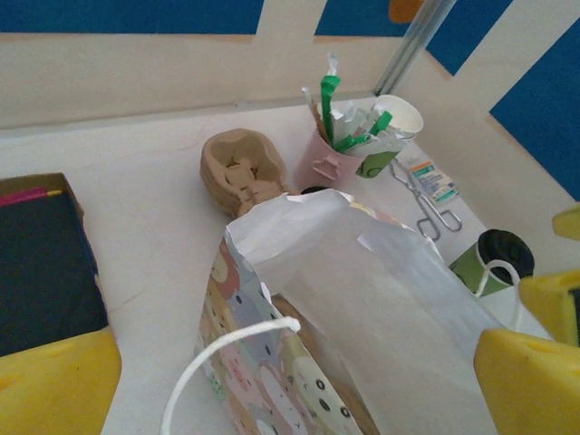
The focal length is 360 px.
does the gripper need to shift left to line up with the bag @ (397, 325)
no
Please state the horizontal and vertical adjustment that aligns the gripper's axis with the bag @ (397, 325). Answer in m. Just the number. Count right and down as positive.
0.091, 0.150
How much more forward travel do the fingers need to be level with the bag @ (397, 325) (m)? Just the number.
0.172
